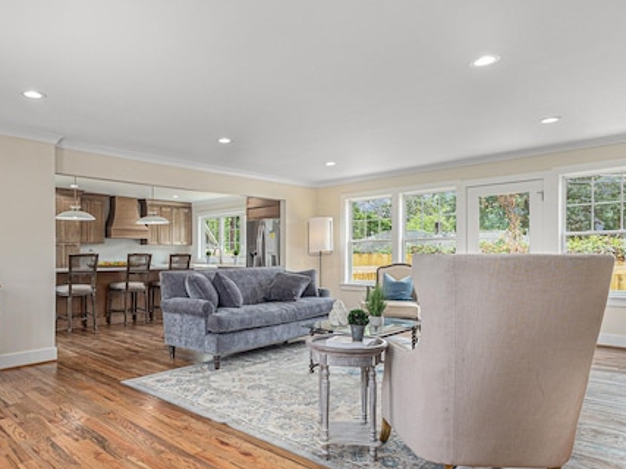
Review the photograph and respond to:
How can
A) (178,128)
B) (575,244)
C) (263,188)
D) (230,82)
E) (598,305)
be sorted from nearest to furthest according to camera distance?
(598,305)
(230,82)
(178,128)
(575,244)
(263,188)

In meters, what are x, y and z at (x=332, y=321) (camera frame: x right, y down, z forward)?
(0.12, 0.63, 3.22)

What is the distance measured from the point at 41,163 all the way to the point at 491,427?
4513mm

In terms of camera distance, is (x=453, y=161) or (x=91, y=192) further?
(x=91, y=192)

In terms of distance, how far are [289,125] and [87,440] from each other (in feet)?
10.7

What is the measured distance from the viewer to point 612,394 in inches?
146

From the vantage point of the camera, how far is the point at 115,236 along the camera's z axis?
28.3ft

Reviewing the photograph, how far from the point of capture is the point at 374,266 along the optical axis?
7475 millimetres

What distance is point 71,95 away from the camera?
3375mm

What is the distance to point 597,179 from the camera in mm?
5741

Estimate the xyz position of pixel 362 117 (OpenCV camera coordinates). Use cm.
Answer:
(43, -107, 433)

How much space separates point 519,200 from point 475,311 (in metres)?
4.72

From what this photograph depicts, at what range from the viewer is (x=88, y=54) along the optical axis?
272 centimetres

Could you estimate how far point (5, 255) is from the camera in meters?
3.96

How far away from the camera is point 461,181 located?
6552mm

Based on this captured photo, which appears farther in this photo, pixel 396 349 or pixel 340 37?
pixel 340 37

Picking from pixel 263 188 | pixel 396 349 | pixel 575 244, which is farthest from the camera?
pixel 263 188

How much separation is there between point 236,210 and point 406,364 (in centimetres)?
768

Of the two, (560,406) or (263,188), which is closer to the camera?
(560,406)

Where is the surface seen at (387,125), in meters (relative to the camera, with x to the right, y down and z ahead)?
(0.70, -1.06, 4.61)

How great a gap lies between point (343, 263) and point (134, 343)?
375 cm

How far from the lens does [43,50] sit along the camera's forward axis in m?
2.62

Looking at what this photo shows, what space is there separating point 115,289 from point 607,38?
261 inches
